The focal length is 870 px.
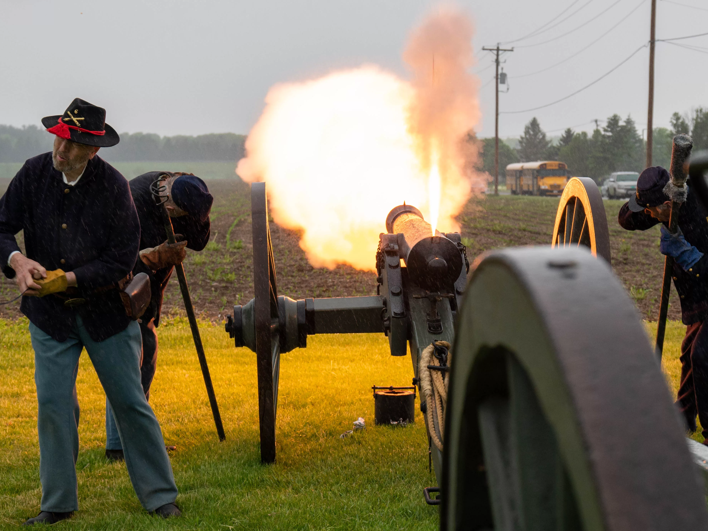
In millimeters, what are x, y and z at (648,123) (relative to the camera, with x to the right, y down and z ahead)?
(10139, -4874, 29502)

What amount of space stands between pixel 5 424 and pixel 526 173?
55850 millimetres

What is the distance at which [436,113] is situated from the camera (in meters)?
9.26

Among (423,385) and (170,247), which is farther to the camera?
(170,247)

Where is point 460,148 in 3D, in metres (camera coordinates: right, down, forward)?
(1.16, -1.28, 9.43)

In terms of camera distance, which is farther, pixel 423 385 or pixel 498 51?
pixel 498 51

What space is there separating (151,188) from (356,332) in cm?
162

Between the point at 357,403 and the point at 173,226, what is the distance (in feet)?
7.11

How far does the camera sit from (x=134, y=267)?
15.5 ft

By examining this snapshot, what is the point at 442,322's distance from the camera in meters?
5.19

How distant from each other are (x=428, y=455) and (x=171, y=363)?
386cm

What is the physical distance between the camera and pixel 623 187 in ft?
162

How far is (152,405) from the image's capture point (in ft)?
23.4

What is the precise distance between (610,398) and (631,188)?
49.2m

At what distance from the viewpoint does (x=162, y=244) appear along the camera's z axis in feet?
18.0

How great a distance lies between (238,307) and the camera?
5397mm

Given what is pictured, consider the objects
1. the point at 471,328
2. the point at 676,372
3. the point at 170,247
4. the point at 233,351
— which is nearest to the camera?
the point at 471,328

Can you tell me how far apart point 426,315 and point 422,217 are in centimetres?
122

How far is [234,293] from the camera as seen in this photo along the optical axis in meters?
15.2

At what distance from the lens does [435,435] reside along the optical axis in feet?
11.6

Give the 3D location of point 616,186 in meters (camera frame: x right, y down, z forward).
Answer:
(15.18, -4.58, 49.81)

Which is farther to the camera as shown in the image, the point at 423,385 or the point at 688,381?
the point at 688,381

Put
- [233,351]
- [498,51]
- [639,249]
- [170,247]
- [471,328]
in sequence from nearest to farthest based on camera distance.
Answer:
[471,328] < [170,247] < [233,351] < [639,249] < [498,51]
